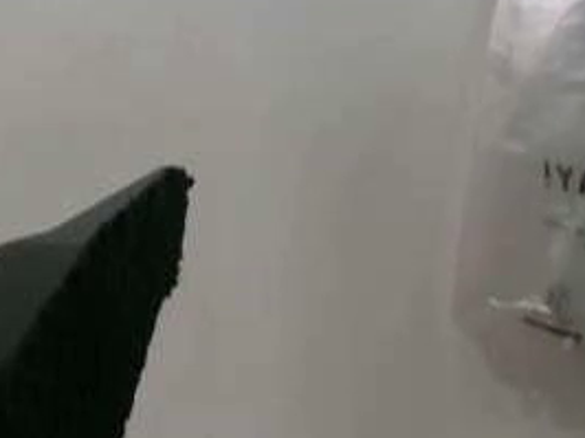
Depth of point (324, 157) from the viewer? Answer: 509 mm
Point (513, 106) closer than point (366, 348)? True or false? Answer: true
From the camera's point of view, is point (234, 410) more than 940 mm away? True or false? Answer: false
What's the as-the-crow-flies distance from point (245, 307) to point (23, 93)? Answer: 192 mm
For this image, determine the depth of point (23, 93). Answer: 536 mm
